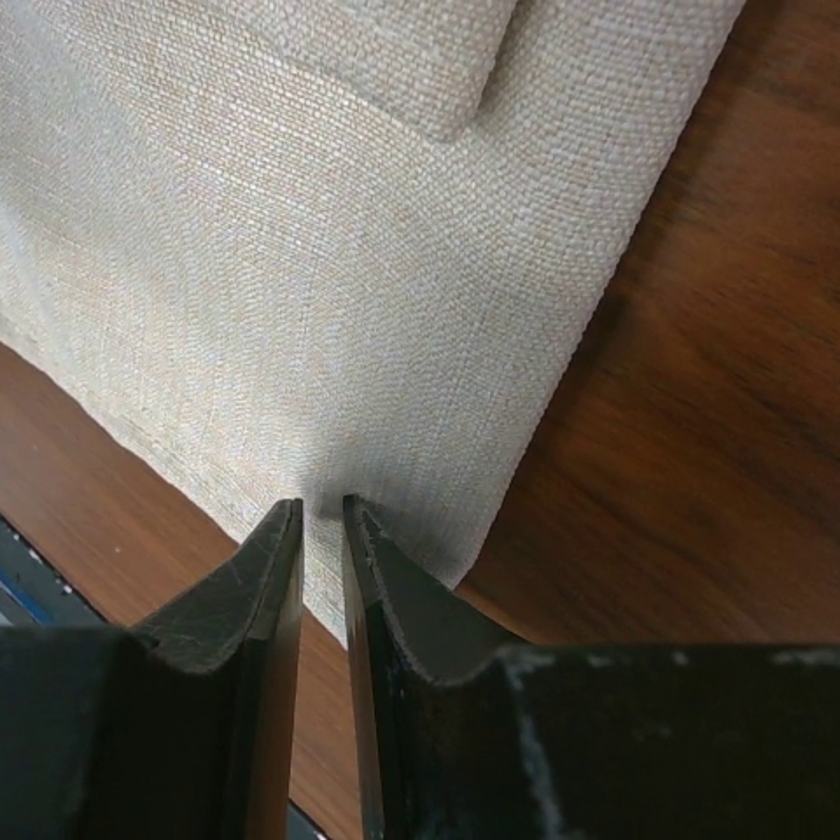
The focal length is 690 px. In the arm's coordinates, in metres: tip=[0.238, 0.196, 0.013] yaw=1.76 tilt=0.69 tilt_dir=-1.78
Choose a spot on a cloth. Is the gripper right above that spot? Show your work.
Cloth: pixel (315, 301)
Spot straight below the gripper: (330, 504)
Offset right in the image: about -0.003 m
Offset up in the image: about 0.048 m
Image right, in the arm's axes = (cos(yaw), sin(yaw)) = (cos(1.76), sin(1.76)) = (-0.188, 0.982)
Image up, in the arm's axes = (-sin(yaw), cos(yaw)) = (-0.982, -0.188)
Move = offset right * image right + offset up * image up = -0.003 * (-0.188, 0.982) + 0.048 * (-0.982, -0.188) = (-0.047, -0.012) m
Target = tip + move = (0.238, 0.196) + (-0.047, -0.012) = (0.191, 0.184) m
Length of the move = sqrt((-0.047)^2 + (-0.012)^2) = 0.049 m
Lined up (within 0.02 m)? 0.049 >= 0.02, so no
